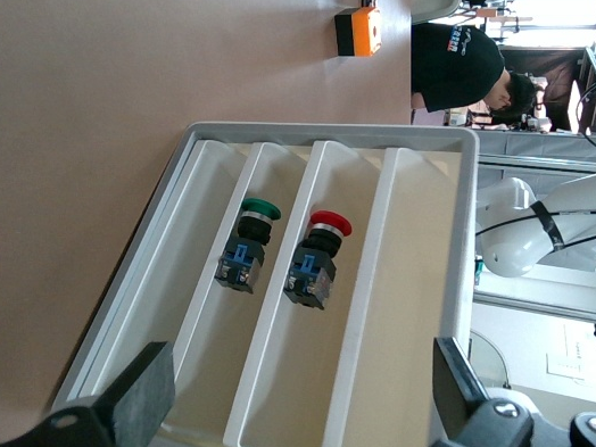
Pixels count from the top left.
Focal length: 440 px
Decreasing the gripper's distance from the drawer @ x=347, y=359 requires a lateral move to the right.
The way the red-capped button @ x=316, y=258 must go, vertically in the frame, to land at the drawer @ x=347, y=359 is down.
